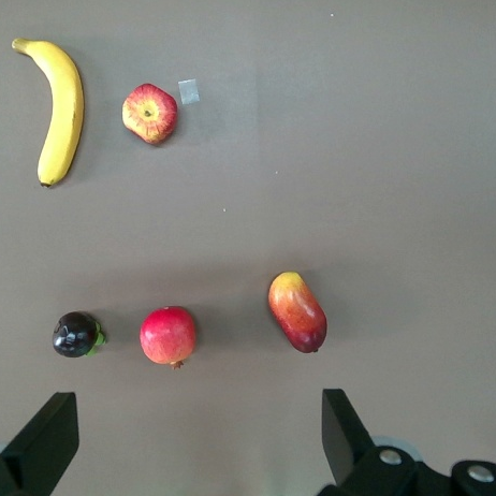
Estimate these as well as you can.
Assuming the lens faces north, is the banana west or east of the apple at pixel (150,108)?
west
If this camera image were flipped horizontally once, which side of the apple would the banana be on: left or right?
right
